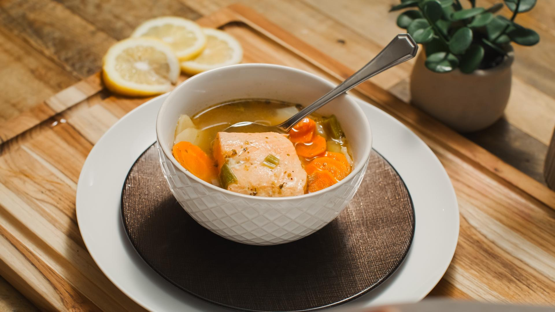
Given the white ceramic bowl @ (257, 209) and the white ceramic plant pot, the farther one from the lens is the white ceramic plant pot.
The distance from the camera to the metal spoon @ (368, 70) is 51.0 cm.
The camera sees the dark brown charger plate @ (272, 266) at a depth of 46.5 cm.
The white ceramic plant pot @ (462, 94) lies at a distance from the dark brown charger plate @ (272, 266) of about 27.5 cm.
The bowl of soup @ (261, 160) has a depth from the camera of 46.8 cm.
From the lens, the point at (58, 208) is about 51.9 cm away.
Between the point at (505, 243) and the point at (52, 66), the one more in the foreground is the point at (505, 243).
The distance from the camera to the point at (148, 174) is 51.0 cm.
